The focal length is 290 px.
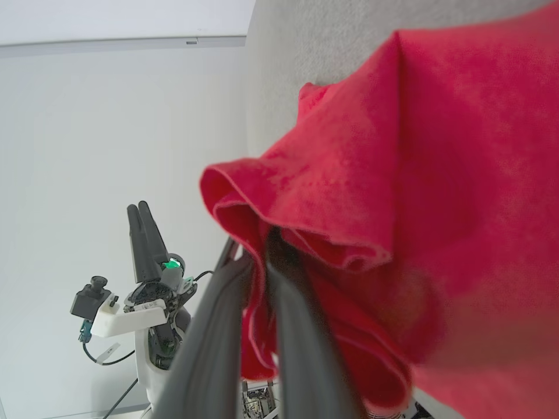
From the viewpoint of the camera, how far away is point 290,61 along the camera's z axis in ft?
1.033

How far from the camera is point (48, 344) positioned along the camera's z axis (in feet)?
2.624

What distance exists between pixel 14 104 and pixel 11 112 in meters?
0.022

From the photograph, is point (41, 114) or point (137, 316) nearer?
point (137, 316)

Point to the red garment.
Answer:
(437, 174)

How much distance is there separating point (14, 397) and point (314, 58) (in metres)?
1.274

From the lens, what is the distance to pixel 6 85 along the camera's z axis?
2.162 feet

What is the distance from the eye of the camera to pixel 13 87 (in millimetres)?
664

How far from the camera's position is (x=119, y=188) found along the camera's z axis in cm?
77.4

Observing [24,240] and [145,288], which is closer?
[145,288]

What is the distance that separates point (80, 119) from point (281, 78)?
66.4 centimetres

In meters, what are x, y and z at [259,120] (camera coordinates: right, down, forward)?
(-0.033, -0.151, 0.476)

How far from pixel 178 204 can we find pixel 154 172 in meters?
0.114

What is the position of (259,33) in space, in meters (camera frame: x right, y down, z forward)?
(-0.031, -0.280, 0.444)

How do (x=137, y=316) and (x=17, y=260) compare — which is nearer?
(x=137, y=316)

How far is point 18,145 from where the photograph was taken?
0.698 meters

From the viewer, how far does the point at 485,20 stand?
0.112 m

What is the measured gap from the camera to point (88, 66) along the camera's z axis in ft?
2.314
